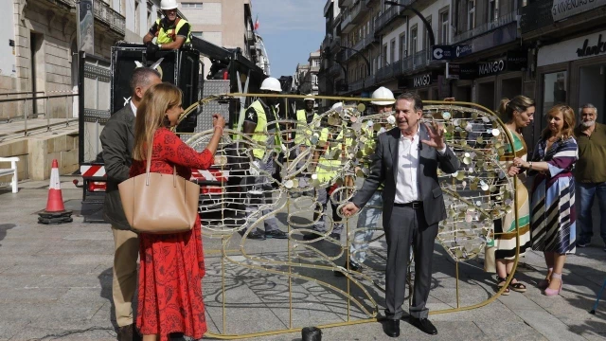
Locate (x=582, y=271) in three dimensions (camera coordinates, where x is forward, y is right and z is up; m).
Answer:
(6.14, 2.92, -1.05)

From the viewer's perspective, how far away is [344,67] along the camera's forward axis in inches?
2518

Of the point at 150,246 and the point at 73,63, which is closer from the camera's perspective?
the point at 150,246

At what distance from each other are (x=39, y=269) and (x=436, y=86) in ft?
89.5

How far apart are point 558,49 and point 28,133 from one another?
608 inches

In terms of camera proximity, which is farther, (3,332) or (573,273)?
(573,273)

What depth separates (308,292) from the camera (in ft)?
17.3

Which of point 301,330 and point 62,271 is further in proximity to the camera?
point 62,271

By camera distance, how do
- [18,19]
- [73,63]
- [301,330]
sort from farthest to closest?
[73,63]
[18,19]
[301,330]

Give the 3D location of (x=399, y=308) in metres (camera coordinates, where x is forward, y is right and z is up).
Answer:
(4.29, 0.70, -1.00)

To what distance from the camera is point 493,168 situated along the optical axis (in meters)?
5.00

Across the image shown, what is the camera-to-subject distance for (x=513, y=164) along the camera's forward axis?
4965 millimetres

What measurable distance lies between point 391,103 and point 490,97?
20.5 metres

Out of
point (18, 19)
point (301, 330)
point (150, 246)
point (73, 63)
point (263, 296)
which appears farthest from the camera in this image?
point (73, 63)

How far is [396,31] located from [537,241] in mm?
36260

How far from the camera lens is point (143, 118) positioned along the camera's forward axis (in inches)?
132

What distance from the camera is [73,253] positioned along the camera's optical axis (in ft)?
22.0

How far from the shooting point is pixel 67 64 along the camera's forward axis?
2497cm

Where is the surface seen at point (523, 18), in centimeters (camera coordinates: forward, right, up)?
(1911, 715, 494)

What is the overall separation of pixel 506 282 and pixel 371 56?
46709mm

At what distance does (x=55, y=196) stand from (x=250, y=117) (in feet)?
11.2

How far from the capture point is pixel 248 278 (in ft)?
18.6

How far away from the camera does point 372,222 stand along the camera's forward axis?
550 centimetres
